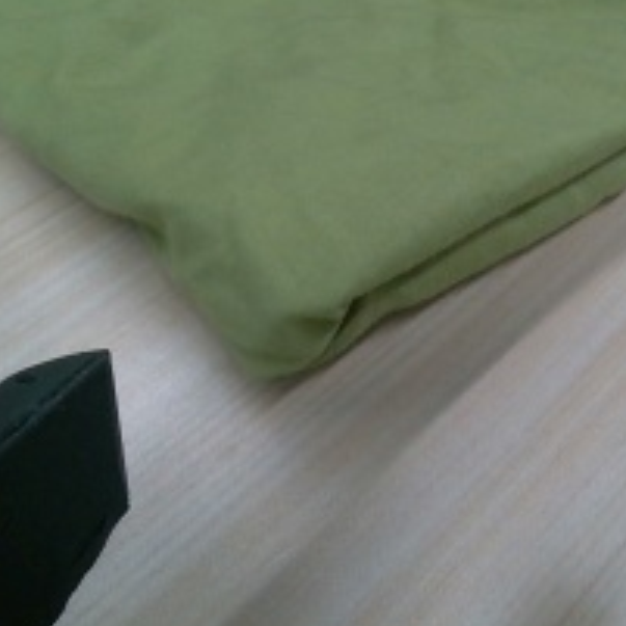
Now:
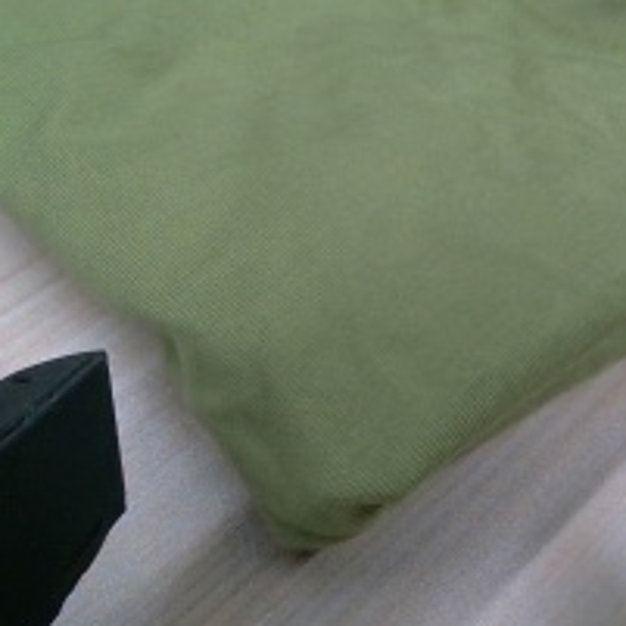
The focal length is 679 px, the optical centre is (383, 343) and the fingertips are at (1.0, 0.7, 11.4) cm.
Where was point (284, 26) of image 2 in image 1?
[248, 2]
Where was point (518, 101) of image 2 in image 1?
[436, 48]
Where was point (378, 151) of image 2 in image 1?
[322, 85]
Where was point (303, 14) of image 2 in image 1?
out of view
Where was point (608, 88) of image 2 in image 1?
[509, 37]
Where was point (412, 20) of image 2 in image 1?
out of view
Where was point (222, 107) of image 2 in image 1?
[198, 61]
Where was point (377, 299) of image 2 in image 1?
[318, 179]
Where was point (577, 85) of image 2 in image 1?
[484, 35]
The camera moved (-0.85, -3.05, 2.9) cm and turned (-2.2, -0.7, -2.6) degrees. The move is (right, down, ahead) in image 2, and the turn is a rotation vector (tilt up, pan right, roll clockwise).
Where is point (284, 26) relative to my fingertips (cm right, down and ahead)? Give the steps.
Same point in image 1: (248, 2)
Lens distortion: small
Without the rotation = (248, 2) rotated by (2.2, 0.7, 2.6) degrees = (270, -36)
Parallax in y = -36 − 26 = -62 px
Pixels from centre = -36 − 343 = -379 px
Depth = (focal length × move down − pixels from centre × move ahead) / parallax = (679 × (-3.05) − (-379) × 2.9) / (-62) = (-2070.95 − (-1099.1)) / (-62) = -971.85 / (-62) = 15.7 cm
Right of the camera = (x − centre x) × depth / focal length = (284 − 383) × 15.7 / 679 = -2.3 cm
Down from the camera = (y − centre y) × depth / focal length = (26 − 343) × 15.7 / 679 = -7.3 cm
From the fingertips = (right, down, depth) − fingertips = (-2.3, -7.3, 15.7) − (1.0, 0.7, 11.4) = (-3.3, -8.0, 4.3) cm
Between the fingers? no
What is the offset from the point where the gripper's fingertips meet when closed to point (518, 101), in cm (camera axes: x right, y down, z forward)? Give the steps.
Same point in image 1: (436, 48)
Lens distortion: small
Without the rotation = (436, 48) rotated by (2.2, 0.7, 2.6) degrees = (460, 19)
Parallax in y = 19 − 101 = -82 px
Pixels from centre = 19 − 343 = -324 px
Depth = (focal length × move down − pixels from centre × move ahead) / parallax = (679 × (-3.05) − (-324) × 2.9) / (-82) = (-2070.95 − (-939.6)) / (-82) = -1131.35 / (-82) = 13.8 cm
Right of the camera = (x − centre x) × depth / focal length = (518 − 383) × 13.8 / 679 = 2.7 cm
Down from the camera = (y − centre y) × depth / focal length = (101 − 343) × 13.8 / 679 = -4.9 cm
From the fingertips = (right, down, depth) − fingertips = (2.7, -4.9, 13.8) − (1.0, 0.7, 11.4) = (1.7, -5.6, 2.4) cm
Between the fingers? no
